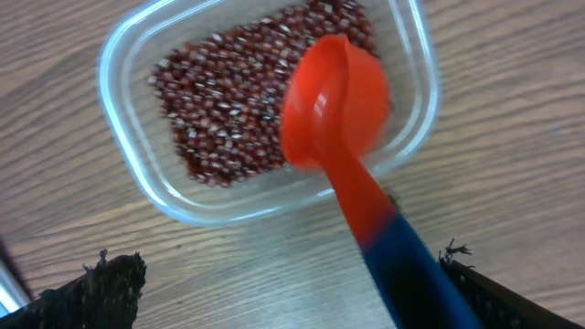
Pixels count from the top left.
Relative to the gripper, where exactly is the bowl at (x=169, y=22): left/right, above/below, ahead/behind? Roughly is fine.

left: 6 centimetres; up: 7 centimetres; forward: 9 centimetres

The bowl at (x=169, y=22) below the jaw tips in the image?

no

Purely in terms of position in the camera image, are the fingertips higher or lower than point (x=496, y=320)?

higher

